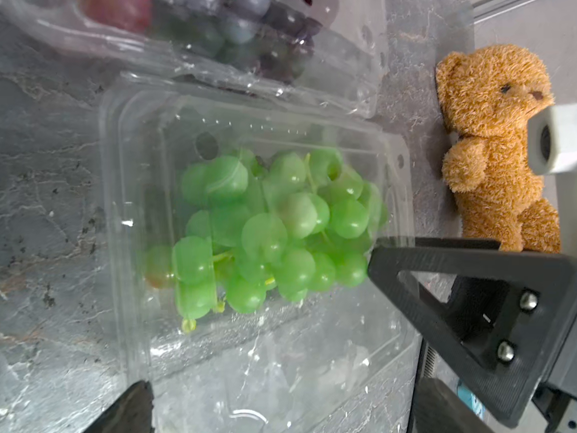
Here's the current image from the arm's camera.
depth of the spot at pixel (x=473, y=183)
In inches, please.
The camera is 15.2 in from the spot at pixel (x=473, y=183).

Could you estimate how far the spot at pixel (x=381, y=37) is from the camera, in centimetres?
Roughly 32.1 cm.

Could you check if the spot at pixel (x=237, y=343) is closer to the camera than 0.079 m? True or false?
false

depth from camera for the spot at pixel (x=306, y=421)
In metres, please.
Roughly 0.234 m.

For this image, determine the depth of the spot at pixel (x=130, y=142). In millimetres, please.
It's 154 mm away.

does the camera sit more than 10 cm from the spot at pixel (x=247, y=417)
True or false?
true

